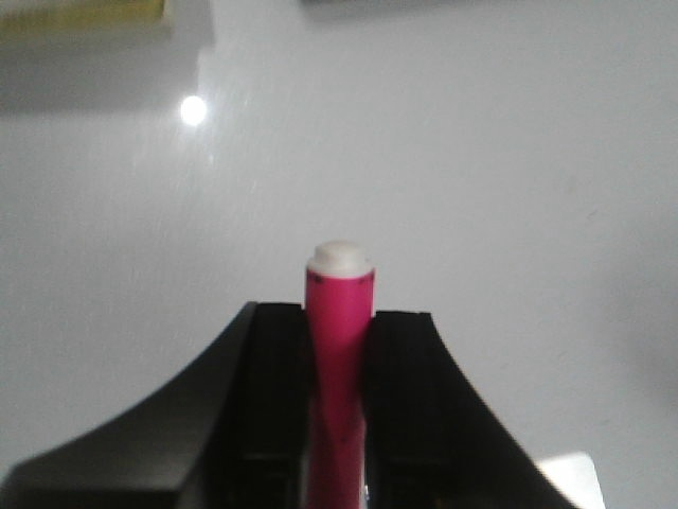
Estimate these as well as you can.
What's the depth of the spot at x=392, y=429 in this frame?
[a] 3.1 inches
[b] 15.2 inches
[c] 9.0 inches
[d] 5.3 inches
[a]
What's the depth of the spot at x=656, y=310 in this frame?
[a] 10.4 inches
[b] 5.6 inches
[a]
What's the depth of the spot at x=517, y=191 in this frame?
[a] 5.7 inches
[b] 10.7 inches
[b]
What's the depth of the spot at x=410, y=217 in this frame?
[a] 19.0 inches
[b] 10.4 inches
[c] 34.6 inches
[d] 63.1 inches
[b]
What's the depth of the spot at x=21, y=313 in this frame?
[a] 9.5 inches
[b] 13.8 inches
[a]
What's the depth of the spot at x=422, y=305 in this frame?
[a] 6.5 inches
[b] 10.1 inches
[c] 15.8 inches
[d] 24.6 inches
[b]
